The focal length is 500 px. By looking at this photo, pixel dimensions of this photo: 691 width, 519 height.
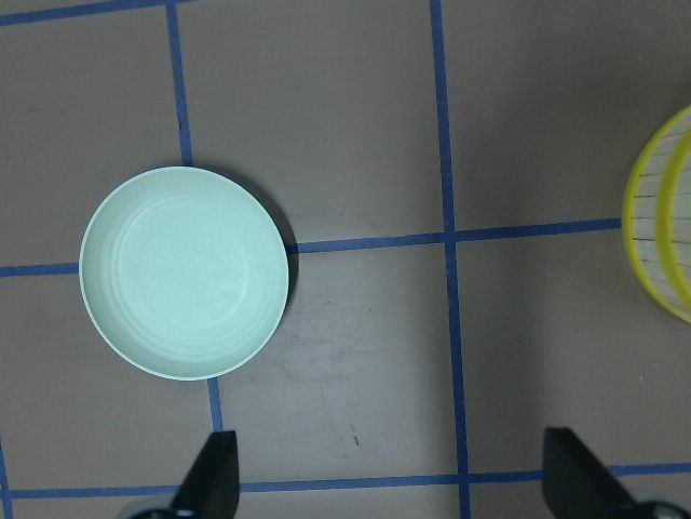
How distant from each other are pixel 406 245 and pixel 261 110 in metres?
0.185

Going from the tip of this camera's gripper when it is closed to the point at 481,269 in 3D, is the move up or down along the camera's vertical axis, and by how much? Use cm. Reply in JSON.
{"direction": "up", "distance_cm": 4.8}

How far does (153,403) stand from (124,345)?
71 mm

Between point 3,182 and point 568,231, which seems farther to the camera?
point 3,182

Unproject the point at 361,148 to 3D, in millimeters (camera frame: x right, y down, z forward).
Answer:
(10, -102, 463)

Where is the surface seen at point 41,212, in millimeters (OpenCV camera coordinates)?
(-304, -45, 491)

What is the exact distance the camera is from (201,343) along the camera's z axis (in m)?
0.489

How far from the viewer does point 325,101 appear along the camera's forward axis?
46.1cm

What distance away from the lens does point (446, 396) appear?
48.4 centimetres

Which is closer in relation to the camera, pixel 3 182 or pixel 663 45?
pixel 663 45

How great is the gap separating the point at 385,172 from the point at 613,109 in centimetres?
20.9

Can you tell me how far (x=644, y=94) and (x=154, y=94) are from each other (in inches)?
17.53

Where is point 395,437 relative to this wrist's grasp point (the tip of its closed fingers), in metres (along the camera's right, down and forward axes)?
(0.033, 0.118, 0.332)

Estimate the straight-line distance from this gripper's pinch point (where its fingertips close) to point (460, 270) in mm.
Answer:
326

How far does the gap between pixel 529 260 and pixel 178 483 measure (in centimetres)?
41.7

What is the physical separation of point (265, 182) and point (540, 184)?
25.5cm

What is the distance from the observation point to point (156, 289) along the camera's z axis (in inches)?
19.18

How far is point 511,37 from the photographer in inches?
17.44

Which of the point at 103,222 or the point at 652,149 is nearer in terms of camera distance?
the point at 652,149

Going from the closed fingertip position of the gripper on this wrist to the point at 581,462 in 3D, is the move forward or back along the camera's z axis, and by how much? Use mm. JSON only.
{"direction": "back", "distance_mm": 35}

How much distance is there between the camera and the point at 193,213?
477 millimetres

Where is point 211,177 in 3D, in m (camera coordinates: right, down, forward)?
(-0.126, -0.073, 0.452)

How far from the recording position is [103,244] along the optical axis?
1.560ft

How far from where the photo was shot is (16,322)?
506 mm

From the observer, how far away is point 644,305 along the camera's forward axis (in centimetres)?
46.1
